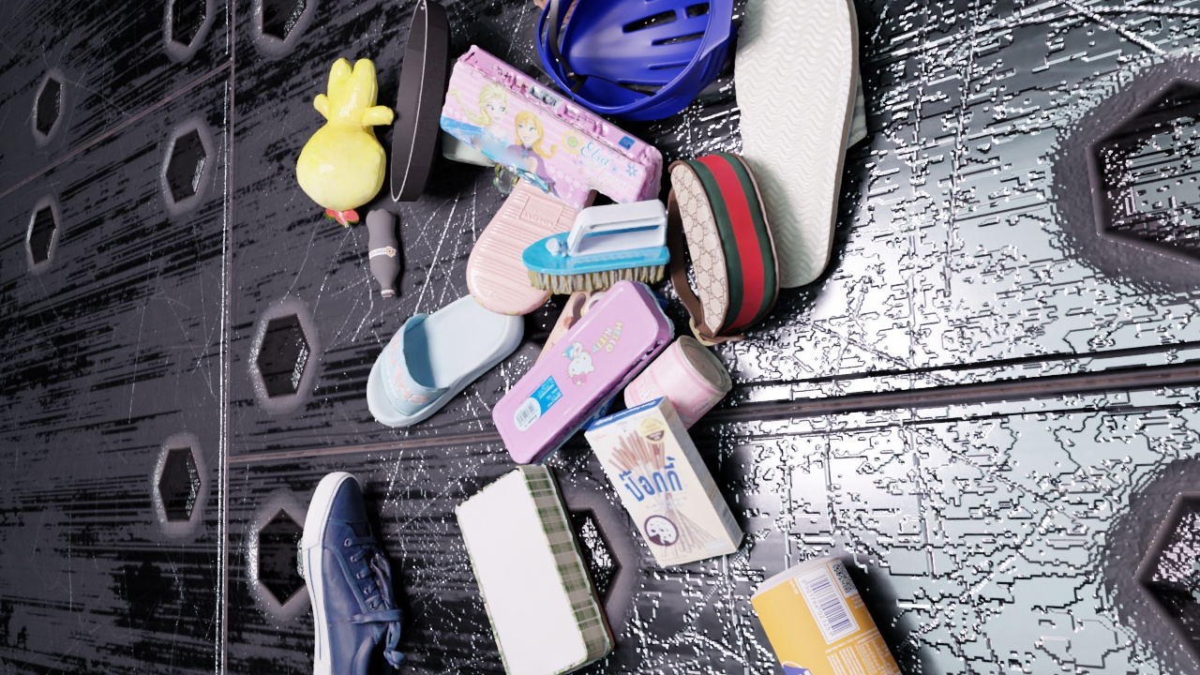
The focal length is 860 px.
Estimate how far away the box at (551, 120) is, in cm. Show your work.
Edge pixels: (449, 79), (655, 197)
True span across the view ≈ 23.0 cm
Span in the image = √((655 − 449)² + (197 − 79)²) = 237 px
Distance = focal length × true span ÷ span in the image = 860 × 23.0 ÷ 237 = 83.5 cm
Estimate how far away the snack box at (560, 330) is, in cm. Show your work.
Edge pixels: (670, 322), (583, 426)
True span across the view ≈ 13.5 cm
Span in the image = √((670 − 583)² + (426 − 322)²) = 136 px
Distance = focal length × true span ÷ span in the image = 860 × 13.5 ÷ 136 = 85.4 cm
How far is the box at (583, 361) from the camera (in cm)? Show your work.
Edge pixels: (504, 444), (657, 299)
True span across the view ≈ 20.1 cm
Span in the image = √((657 − 504)² + (444 − 299)²) = 211 px
Distance = focal length × true span ÷ span in the image = 860 × 20.1 ÷ 211 = 81.9 cm
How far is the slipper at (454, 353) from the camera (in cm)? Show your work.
Edge pixels: (380, 422), (518, 316)
True span across the view ≈ 19.7 cm
Span in the image = √((518 − 380)² + (422 − 316)²) = 174 px
Distance = focal length × true span ÷ span in the image = 860 × 19.7 ÷ 174 = 97.4 cm
